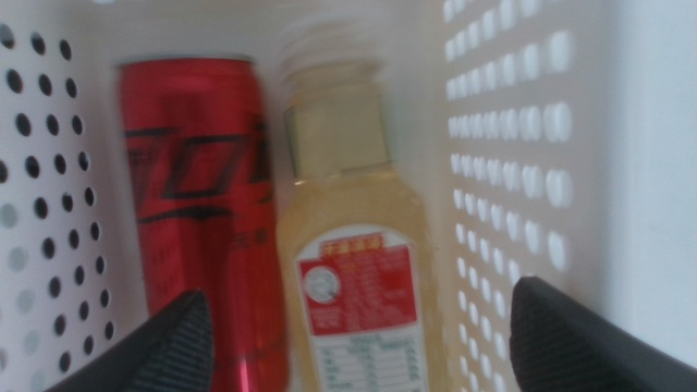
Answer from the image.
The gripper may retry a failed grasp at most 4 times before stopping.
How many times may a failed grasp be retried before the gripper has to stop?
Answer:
A failed grasp may be retried at most 4 times.
what is distance of the yellow bottle seen at (354,271) to the camera
Answer:
172 mm
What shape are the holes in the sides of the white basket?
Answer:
The holes are rounded, like small circles or ovals.
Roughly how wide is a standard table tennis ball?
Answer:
A standard table tennis ball is about 40 millimetres in diameter.
the depth at the red can seen at (196,207)?
Answer:
173 mm
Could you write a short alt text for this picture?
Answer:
A blurry close-up of a red can and a yellowish bottle lying side by side in a white perforated basket, with dark gripper tips at the bottom.
In this picture, how far from the camera is pixel (75,311)?
Answer:
194 mm
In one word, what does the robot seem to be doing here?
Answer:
Picking
Which sits closer to the camera, pixel (122,333) or pixel (54,293), in this frame?
Answer:
pixel (54,293)
